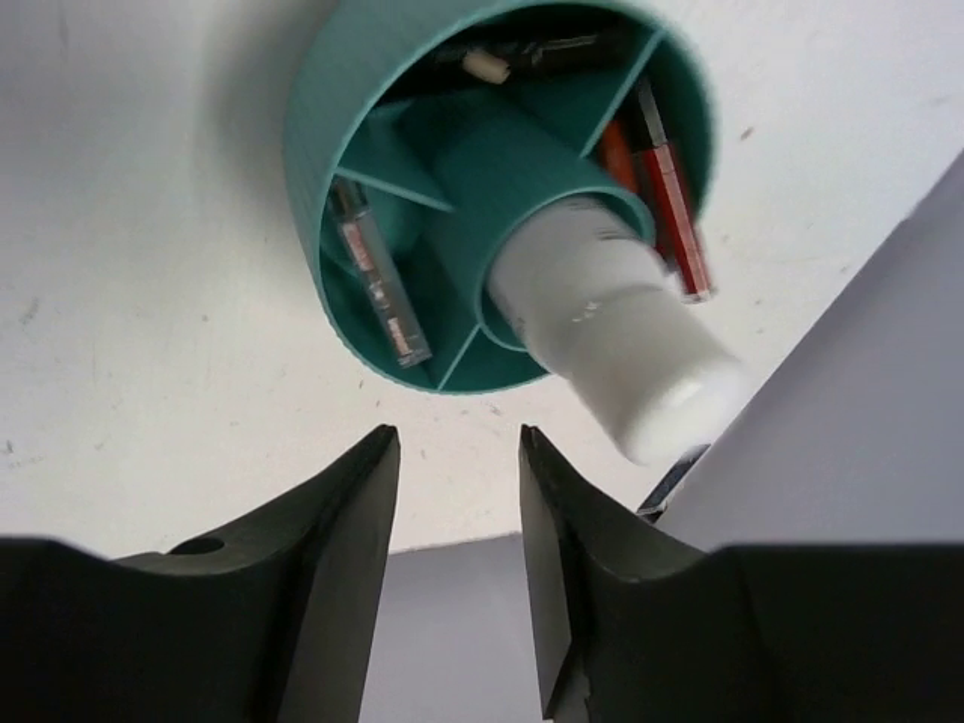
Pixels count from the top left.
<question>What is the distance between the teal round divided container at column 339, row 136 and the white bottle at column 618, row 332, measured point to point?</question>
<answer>Just about 3.5 inches.</answer>
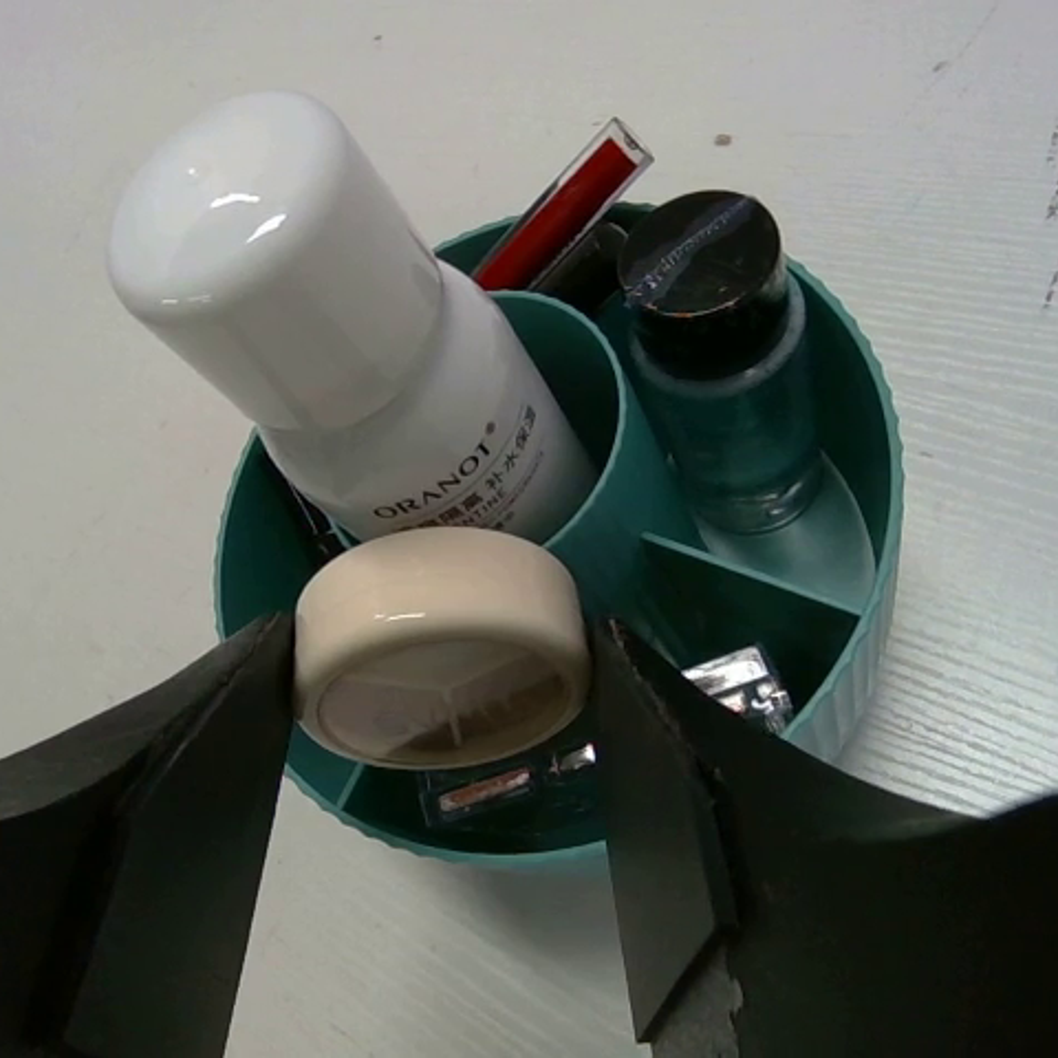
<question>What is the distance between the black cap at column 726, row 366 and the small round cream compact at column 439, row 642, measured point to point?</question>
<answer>Just about 3.0 inches.</answer>
